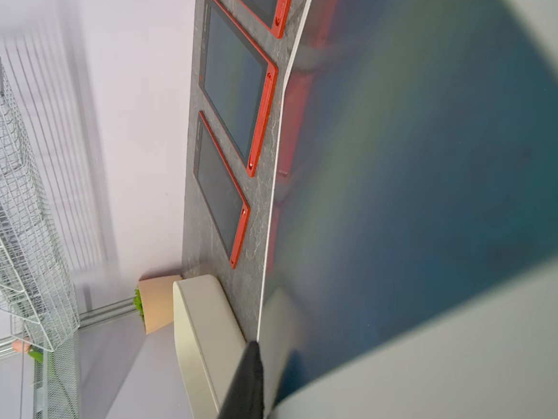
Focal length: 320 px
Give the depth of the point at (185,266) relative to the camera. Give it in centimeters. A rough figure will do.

The camera is 90 cm from the point at (185,266).

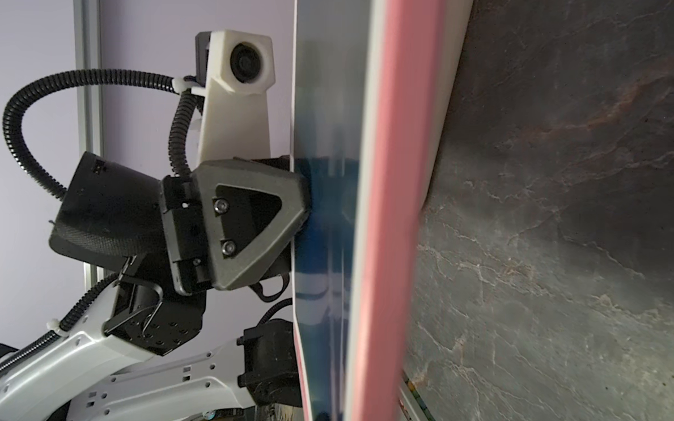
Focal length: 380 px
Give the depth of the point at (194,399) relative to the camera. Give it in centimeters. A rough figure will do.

The camera is 42 cm from the point at (194,399).

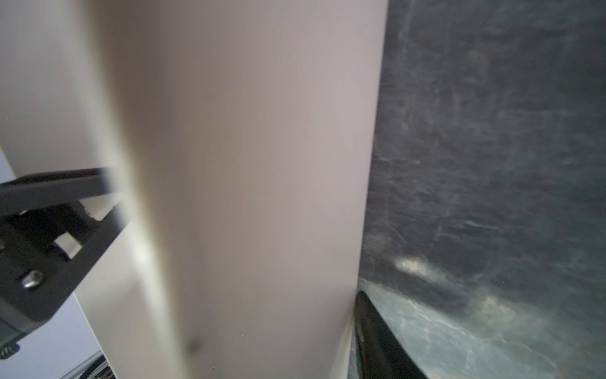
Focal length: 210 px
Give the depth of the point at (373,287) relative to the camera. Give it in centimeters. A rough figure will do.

The camera is 10 cm from the point at (373,287).

